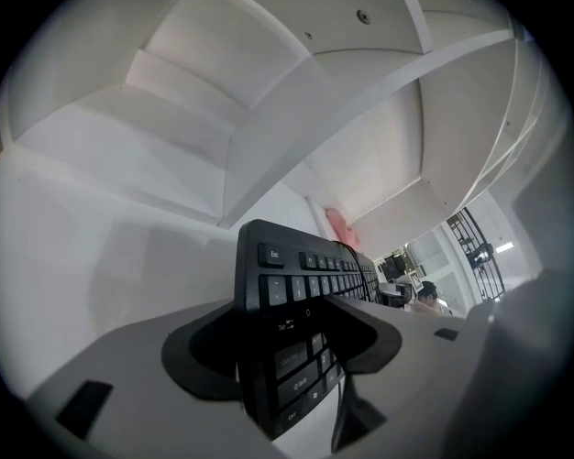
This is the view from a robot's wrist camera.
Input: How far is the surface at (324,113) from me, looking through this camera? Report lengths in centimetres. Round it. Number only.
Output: 9
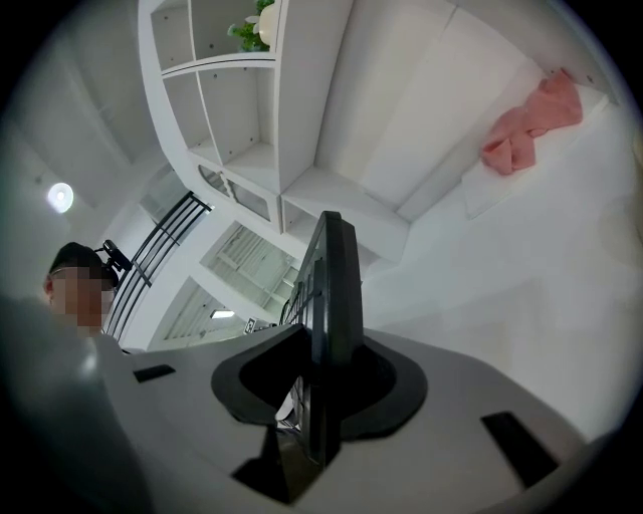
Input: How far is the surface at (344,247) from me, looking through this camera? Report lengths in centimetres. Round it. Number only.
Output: 10
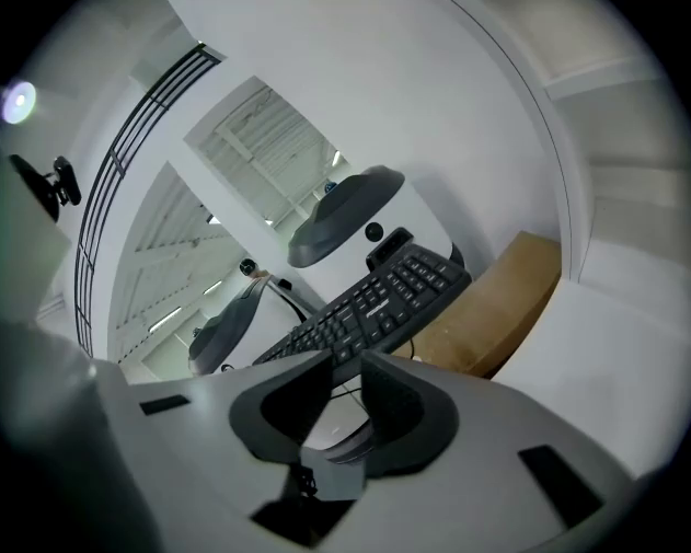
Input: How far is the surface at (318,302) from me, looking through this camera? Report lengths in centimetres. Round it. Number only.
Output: 122
